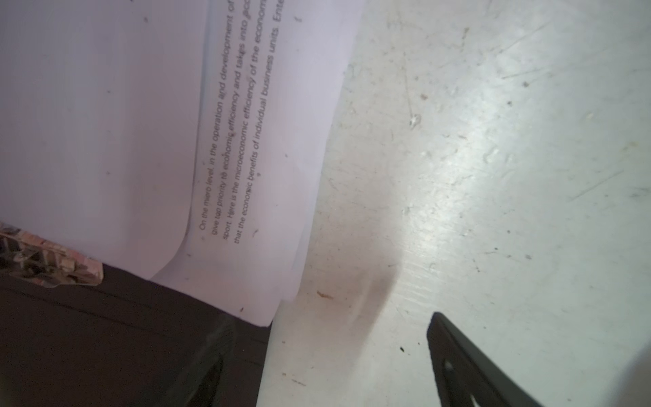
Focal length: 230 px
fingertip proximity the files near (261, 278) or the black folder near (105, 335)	the files
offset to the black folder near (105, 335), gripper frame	5.8 inches to the left, 2.2 inches down, 1.5 inches forward
